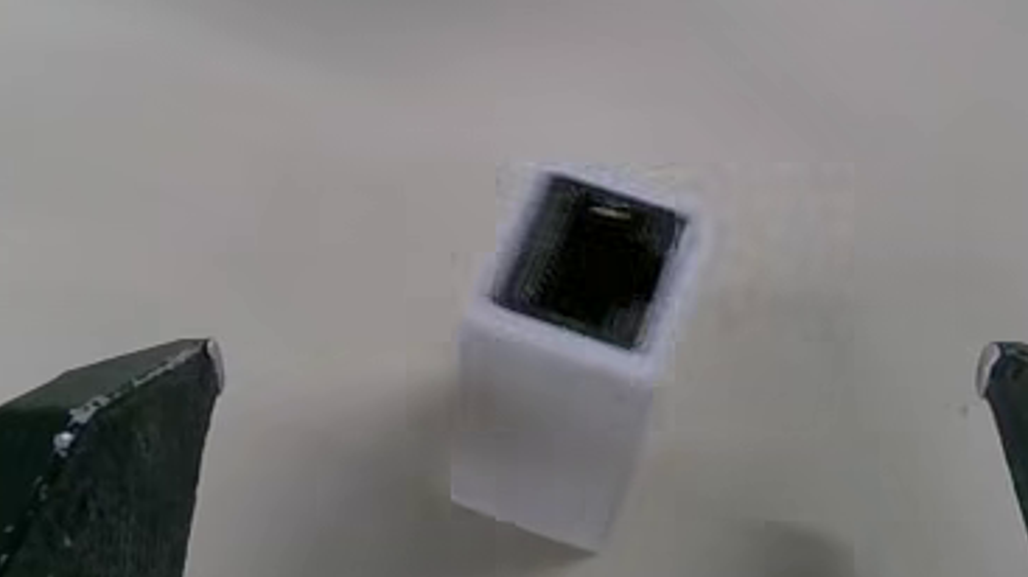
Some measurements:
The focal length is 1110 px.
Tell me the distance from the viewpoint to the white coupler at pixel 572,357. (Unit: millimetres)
87 mm or so.

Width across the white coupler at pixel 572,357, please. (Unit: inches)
I'd estimate 0.6 in.

